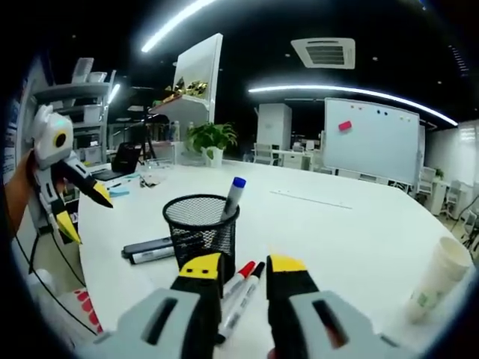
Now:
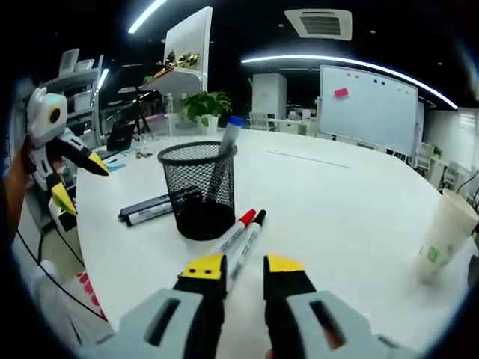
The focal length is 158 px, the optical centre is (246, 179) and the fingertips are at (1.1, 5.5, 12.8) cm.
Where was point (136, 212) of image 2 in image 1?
[140, 252]
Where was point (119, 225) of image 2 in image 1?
[122, 261]
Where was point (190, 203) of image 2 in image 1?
[192, 249]
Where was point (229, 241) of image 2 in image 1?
[229, 293]
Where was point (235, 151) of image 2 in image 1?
[238, 214]
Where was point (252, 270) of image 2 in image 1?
[249, 319]
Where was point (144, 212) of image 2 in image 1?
[147, 254]
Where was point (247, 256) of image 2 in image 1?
[245, 307]
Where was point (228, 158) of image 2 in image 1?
[231, 222]
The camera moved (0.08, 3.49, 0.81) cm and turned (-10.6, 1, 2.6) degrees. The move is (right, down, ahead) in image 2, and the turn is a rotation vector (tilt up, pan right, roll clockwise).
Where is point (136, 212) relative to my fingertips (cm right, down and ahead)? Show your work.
In image 1: (140, 252)
Lens distortion: too large to triangulate
Depth by eye: about 18.8 cm
Right of the camera: about -16.2 cm
Down from the camera: about 4.7 cm
Offset = (right, down, depth) - fingertips = (-16.2, 4.7, 18.8) - (1.1, 5.5, 12.8) = (-17.3, -0.8, 6.0) cm
If I closed now, would that point be between the fingertips? no
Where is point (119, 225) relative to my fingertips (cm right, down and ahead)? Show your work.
In image 1: (122, 261)
Lens distortion: too large to triangulate
Depth by eye: about 17.2 cm
Right of the camera: about -19.1 cm
Down from the camera: about 6.9 cm
Offset = (right, down, depth) - fingertips = (-19.1, 6.9, 17.2) - (1.1, 5.5, 12.8) = (-20.2, 1.4, 4.4) cm
If I closed now, would that point be between the fingertips? no
